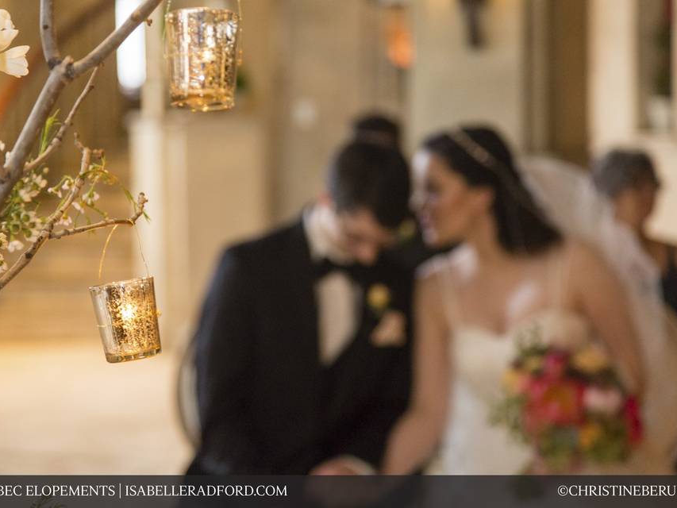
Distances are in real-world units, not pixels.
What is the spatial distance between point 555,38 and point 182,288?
13.3ft

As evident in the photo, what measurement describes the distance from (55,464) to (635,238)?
14.6 ft

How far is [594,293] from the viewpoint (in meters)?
5.48

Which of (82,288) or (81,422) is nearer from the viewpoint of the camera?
(81,422)

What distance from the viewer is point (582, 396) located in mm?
4576

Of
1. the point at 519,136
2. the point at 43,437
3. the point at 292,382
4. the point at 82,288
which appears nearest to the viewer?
the point at 292,382

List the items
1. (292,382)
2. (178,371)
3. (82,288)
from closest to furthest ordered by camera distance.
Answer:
(292,382) < (178,371) < (82,288)

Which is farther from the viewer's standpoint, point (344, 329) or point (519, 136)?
point (519, 136)

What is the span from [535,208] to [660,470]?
1140mm

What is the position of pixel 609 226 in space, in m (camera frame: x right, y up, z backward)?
(0.90, 0.09, -6.35)

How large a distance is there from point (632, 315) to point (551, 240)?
0.33 meters

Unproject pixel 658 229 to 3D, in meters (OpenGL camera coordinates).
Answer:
(2.58, 0.20, -15.40)

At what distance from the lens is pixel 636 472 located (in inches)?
186

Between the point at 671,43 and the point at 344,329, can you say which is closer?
the point at 344,329

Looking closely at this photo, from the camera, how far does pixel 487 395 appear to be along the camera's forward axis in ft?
19.0

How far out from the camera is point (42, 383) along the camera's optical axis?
14.1 meters

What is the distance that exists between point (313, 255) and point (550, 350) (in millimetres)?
776

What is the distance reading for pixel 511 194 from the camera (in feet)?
18.4

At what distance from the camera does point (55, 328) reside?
18.0m

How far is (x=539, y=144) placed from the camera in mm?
15491

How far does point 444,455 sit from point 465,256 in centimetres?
68

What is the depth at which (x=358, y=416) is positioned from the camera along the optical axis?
5310mm

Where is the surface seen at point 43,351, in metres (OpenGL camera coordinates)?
(-2.60, -0.86, -16.81)
